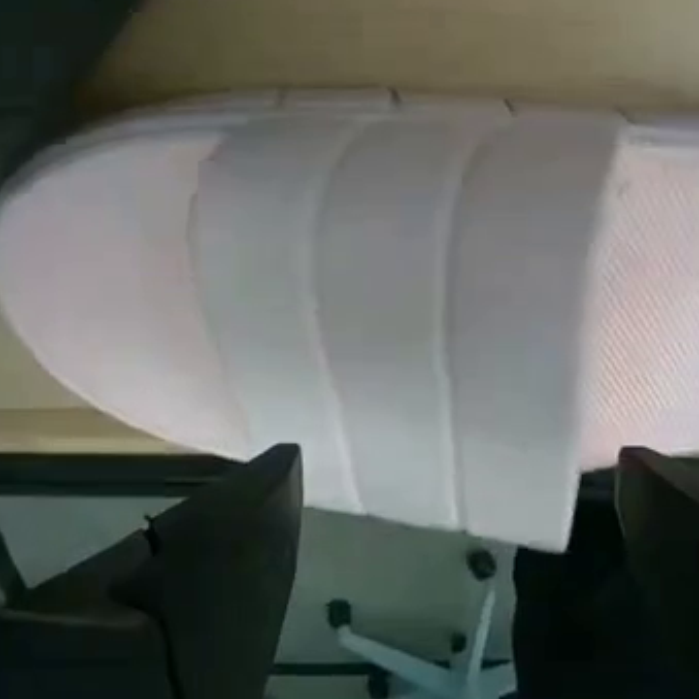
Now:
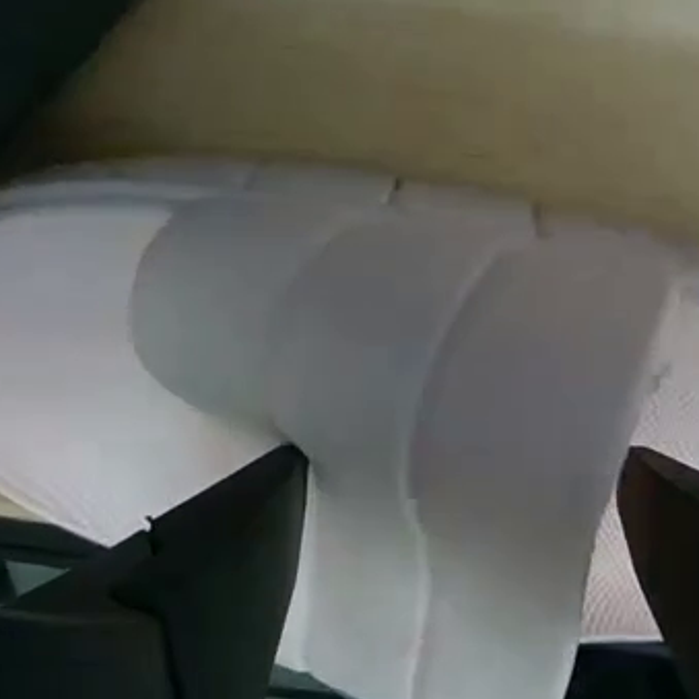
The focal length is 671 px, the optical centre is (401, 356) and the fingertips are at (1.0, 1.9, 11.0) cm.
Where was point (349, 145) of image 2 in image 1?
[347, 71]
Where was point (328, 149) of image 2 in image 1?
[330, 76]
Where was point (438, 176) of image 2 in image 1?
[421, 86]
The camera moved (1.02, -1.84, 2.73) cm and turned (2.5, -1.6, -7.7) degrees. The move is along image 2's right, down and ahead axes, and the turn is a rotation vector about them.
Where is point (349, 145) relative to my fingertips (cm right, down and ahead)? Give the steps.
Match in image 1: (347, 71)
Lens distortion: small
Without the rotation = (347, 71) rotated by (-2.5, 1.6, 7.7) degrees = (403, 102)
Shift in x = 403 - 349 = 54 px
Pixels from centre = 403 - 401 = 2 px
Depth = (focal length × move right - pixels from centre × move ahead) / shift = (671 × 1.02 - 2 × 2.73) / 54 = (684.42 - 5.46) / 54 = 678.96 / 54 = 12.6 cm
Right of the camera = (x - centre x) × depth / focal length = (349 - 401) × 12.6 / 671 = -1.0 cm
Down from the camera = (y - centre y) × depth / focal length = (145 - 356) × 12.6 / 671 = -4.0 cm
From the fingertips = (right, down, depth) - fingertips = (-1.0, -4.0, 12.6) - (1.0, 1.9, 11.0) = (-2.0, -5.9, 1.6) cm
Would the fingertips close on that exact spot? no
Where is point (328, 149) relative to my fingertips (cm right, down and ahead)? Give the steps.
Match in image 1: (330, 76)
Lens distortion: small
Without the rotation = (330, 76) rotated by (-2.5, 1.6, 7.7) degrees = (385, 105)
Shift in x = 385 - 328 = 57 px
Pixels from centre = 385 - 401 = -16 px
Depth = (focal length × move right - pixels from centre × move ahead) / shift = (671 × 1.02 - (-16) × 2.73) / 57 = (684.42 - (-43.68)) / 57 = 728.1 / 57 = 12.8 cm
Right of the camera = (x - centre x) × depth / focal length = (328 - 401) × 12.8 / 671 = -1.4 cm
Down from the camera = (y - centre y) × depth / focal length = (149 - 356) × 12.8 / 671 = -3.9 cm
From the fingertips = (right, down, depth) - fingertips = (-1.4, -3.9, 12.8) - (1.0, 1.9, 11.0) = (-2.4, -5.8, 1.8) cm
Would the fingertips close on that exact spot? no
